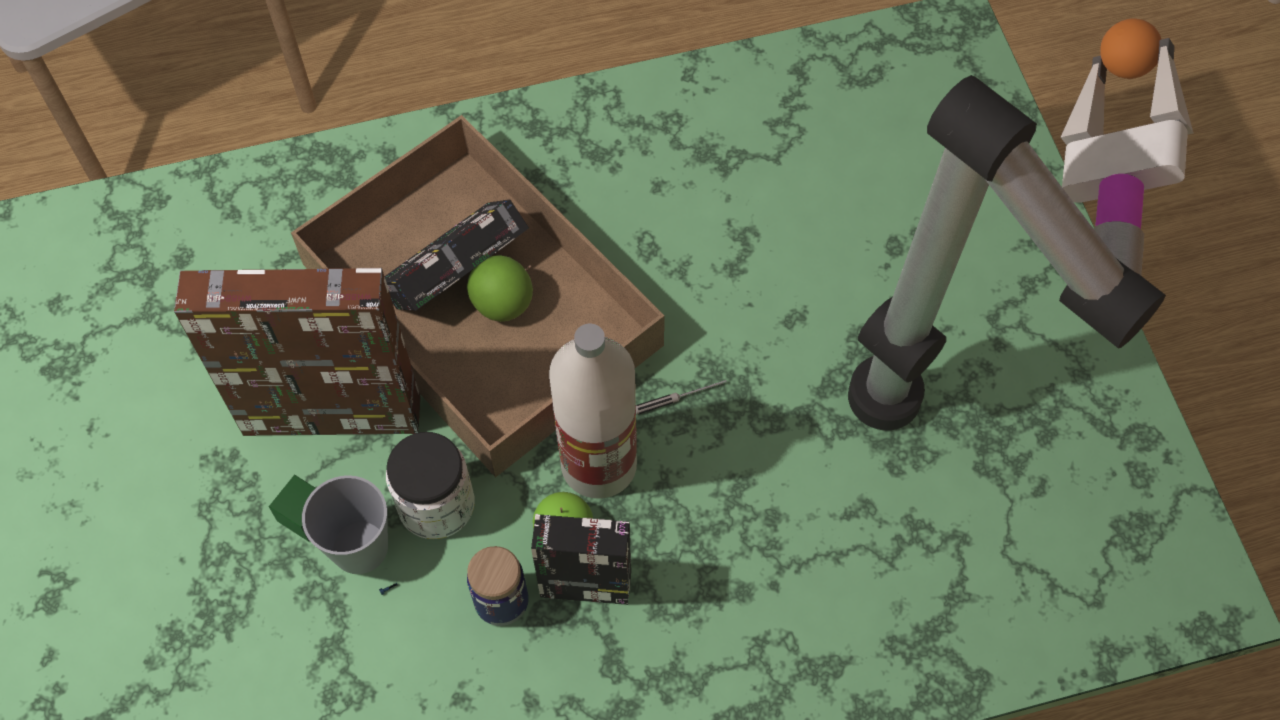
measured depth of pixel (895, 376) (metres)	1.8
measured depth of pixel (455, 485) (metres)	1.7
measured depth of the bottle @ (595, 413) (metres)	1.6
